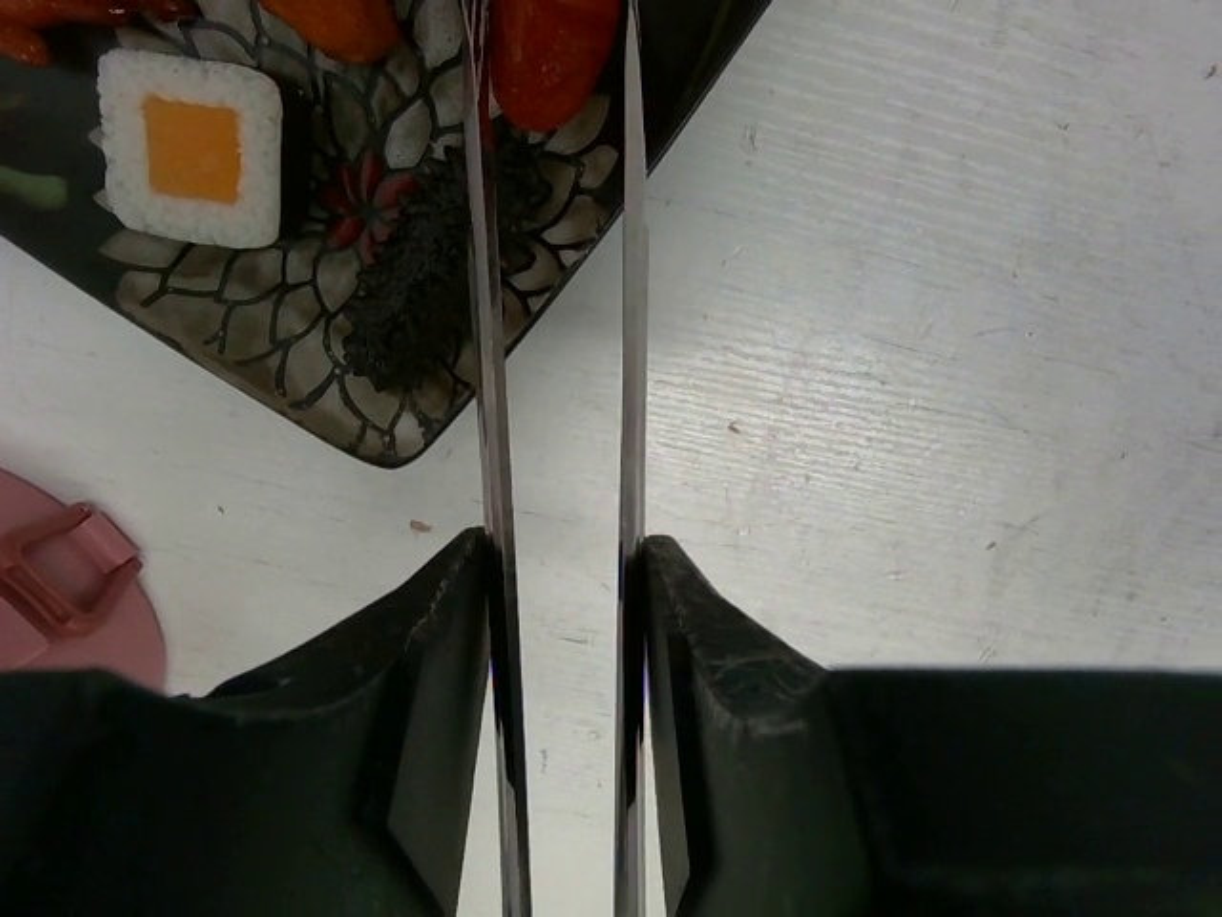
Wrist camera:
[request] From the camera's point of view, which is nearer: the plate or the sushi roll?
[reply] sushi roll
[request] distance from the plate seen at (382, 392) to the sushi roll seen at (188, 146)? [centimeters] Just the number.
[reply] 7.3
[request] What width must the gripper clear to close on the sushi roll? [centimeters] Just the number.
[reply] 4.1
